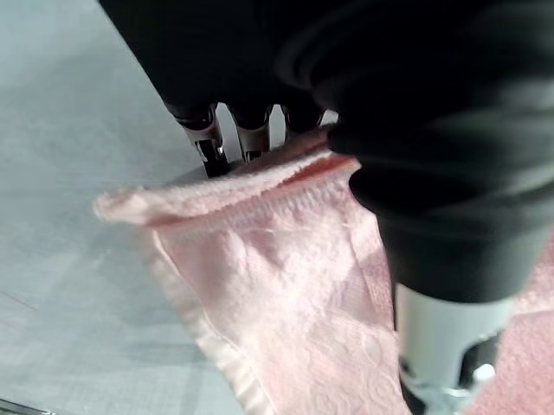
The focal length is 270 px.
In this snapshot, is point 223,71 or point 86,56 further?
point 86,56

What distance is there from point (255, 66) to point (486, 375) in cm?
10.9

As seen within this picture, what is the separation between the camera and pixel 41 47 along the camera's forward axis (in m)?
0.13

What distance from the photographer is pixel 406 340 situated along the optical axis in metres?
0.09

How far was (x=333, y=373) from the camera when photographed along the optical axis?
16.9 cm

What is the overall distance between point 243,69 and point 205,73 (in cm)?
1.1

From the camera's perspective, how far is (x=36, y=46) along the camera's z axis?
0.13 metres

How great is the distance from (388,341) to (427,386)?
3.56 inches

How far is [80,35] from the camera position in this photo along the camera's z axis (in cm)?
12.5

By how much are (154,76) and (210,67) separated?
19mm

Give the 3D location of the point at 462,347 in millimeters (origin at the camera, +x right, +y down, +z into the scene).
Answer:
(49, 34, 75)

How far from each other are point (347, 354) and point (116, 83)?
0.649 feet

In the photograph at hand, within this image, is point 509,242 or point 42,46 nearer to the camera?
point 509,242

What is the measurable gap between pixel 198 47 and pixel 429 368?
0.11 metres

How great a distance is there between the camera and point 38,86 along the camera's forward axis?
0.14 meters

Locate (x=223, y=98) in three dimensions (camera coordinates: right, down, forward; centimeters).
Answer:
(-1.8, -3.7, 8.1)

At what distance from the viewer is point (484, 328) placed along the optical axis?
7.2cm

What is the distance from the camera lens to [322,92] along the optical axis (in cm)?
6.3

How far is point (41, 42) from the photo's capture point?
4.95 inches

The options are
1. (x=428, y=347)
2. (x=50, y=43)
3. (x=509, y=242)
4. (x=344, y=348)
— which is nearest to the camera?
(x=509, y=242)

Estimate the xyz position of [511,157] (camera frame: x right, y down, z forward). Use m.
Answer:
(0.041, -0.012, 0.049)

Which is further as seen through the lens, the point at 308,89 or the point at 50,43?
the point at 50,43

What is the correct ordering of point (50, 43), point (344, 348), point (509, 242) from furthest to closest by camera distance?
1. point (344, 348)
2. point (50, 43)
3. point (509, 242)
